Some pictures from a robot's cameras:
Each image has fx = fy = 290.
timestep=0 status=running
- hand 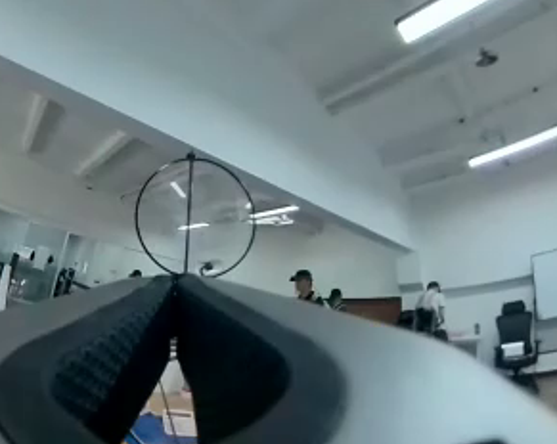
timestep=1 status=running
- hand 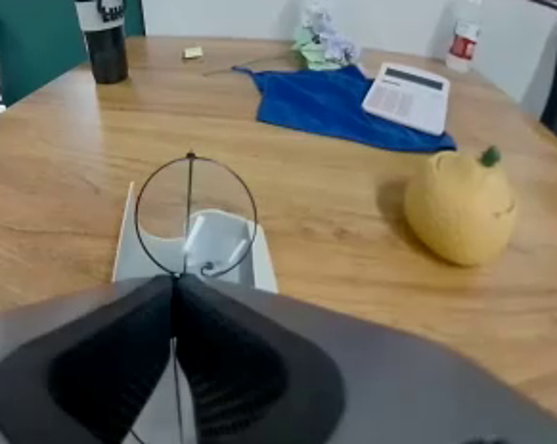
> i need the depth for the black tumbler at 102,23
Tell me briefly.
About 0.33 metres from the camera.
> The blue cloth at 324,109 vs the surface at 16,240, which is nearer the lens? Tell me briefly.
The surface at 16,240 is closest.
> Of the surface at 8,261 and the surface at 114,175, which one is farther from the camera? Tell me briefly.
The farther one is the surface at 114,175.
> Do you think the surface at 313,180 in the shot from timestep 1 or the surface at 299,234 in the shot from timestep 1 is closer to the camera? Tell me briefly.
The nearer one is the surface at 299,234 in the shot from timestep 1.
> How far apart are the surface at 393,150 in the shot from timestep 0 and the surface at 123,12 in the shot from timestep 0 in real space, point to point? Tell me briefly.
Straight line: 3.63 metres.
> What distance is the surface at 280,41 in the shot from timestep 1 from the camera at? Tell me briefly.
About 0.66 metres from the camera.
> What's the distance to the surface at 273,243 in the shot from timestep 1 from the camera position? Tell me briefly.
Close to 0.24 metres.
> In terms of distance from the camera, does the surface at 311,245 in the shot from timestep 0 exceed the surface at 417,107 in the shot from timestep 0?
yep
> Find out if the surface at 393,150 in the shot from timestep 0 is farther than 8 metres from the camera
nope
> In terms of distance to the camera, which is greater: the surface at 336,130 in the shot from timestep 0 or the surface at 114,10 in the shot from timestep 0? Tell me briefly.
The surface at 336,130 in the shot from timestep 0 is further away.
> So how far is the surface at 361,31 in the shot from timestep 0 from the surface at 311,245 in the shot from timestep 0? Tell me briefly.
The distance is about 3.60 metres.
